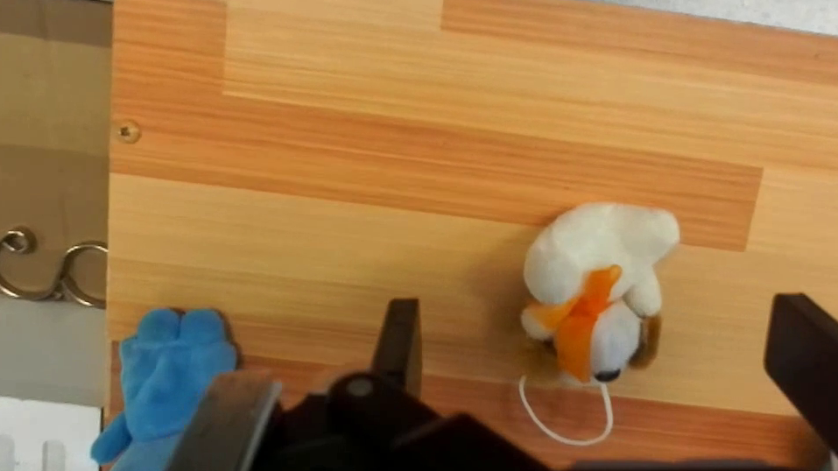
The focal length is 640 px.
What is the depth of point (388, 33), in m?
0.220
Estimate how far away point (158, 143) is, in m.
0.227
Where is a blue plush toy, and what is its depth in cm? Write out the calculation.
Position in the image: (174, 355)
Opposite edges: (107, 462), (208, 309)
Apparent size = sqrt((208 - 107)**2 + (462 - 309)**2) = 183 px
True size ~ 6.3 cm
Depth = focal length * true size / apparent size = 640 * 6.3 / 183 = 22.0 cm
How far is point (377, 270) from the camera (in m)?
0.240
